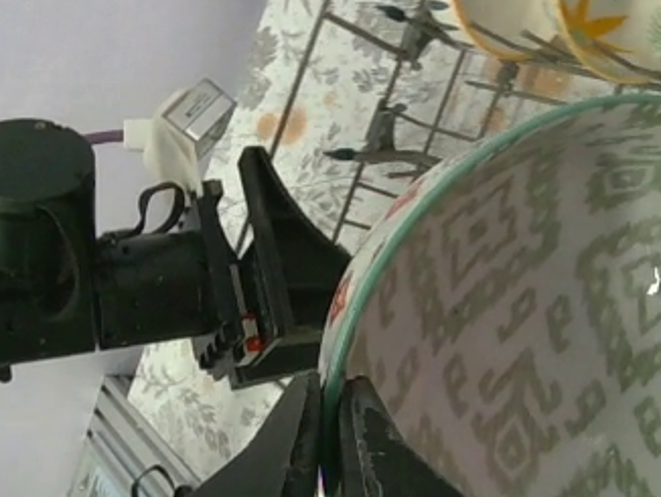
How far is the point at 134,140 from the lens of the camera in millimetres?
444

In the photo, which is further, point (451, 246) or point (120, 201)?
point (120, 201)

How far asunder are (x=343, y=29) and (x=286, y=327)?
17.69 inches

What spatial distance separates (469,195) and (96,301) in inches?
9.28

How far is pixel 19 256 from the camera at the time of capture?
0.32m

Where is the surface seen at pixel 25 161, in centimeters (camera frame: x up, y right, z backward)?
(3.5, -12.4, -32.4)

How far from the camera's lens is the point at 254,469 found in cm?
8.6

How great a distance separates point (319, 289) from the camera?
0.40 metres

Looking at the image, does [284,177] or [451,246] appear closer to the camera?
[451,246]

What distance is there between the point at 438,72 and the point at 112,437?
57.0 centimetres

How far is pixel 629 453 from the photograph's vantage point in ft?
0.64

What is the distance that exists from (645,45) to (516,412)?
0.31 meters

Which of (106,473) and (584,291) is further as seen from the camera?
(106,473)

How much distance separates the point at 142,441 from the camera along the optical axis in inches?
34.60

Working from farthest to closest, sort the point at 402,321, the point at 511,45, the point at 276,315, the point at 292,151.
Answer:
the point at 292,151, the point at 511,45, the point at 276,315, the point at 402,321

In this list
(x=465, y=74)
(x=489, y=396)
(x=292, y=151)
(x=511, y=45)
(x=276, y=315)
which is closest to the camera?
(x=489, y=396)

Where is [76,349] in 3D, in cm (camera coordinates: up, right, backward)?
(-4.7, -11.7, -36.6)

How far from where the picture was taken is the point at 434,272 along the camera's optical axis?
0.568ft

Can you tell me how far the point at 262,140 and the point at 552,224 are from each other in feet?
2.11

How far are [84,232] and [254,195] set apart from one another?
0.299ft

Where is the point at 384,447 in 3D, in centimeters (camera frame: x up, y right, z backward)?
(-2.3, 0.6, -9.3)

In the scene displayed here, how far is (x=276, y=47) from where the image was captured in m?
0.82

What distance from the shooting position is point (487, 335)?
188mm
